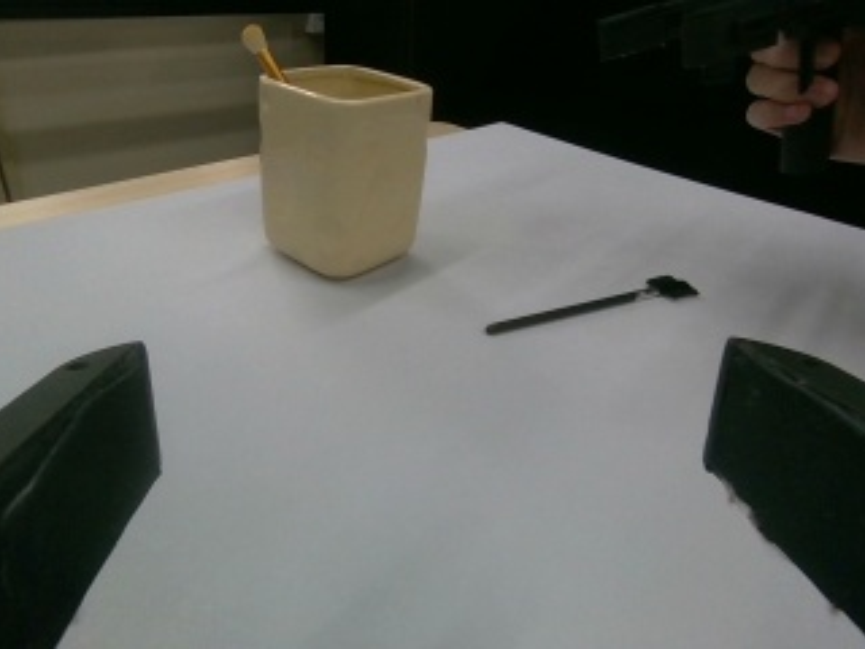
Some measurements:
[request] 40 mm of clearance, enough for the cream square cup? (Y/N)
[reply] N
[request] Not the pixel distance, the real one: how far is the cream square cup near (341, 169) from the thin black brush near (587, 306), in millimeters?
[reply] 171 mm
[request] Let me know the depth of the thin black brush. Give it in millimeters.
[reply] 361 mm
